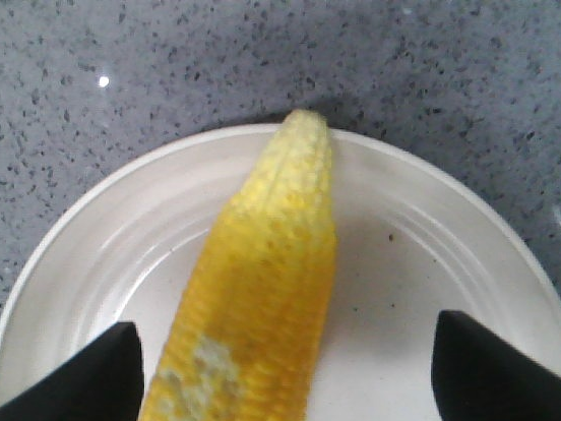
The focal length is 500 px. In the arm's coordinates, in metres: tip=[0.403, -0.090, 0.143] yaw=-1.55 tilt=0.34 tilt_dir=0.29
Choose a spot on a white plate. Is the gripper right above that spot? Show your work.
White plate: at (426, 249)
Where the gripper would land: (292, 330)
Error right in the picture ≈ 0.043 m
Error up in the picture ≈ 0.019 m
Picture right, in the arm's axes = (cos(yaw), sin(yaw)) = (cos(-1.55), sin(-1.55)) = (0.021, -1.000)
Picture up, in the arm's axes = (-sin(yaw), cos(yaw)) = (1.000, 0.021)
Move = error right × picture right + error up × picture up = 0.043 × (0.021, -1.000) + 0.019 × (1.000, 0.021) = (0.020, -0.043) m
Target = tip + move = (0.403, -0.090) + (0.020, -0.043) = (0.423, -0.133) m
Distance to move = √(0.020² + (-0.043)²) = 0.047 m
Lined up (within 0.02 m)? 0.047 ≥ 0.02, so no
